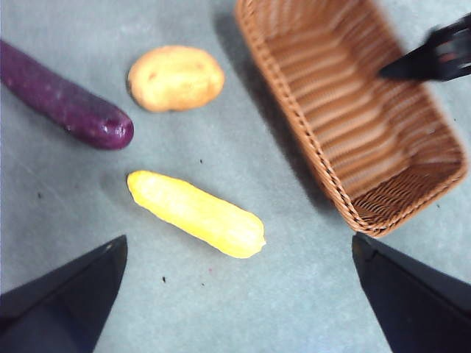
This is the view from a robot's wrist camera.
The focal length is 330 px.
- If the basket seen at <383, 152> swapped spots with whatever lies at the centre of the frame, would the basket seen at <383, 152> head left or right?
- Left.
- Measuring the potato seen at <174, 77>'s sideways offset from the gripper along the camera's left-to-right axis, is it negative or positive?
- Negative.
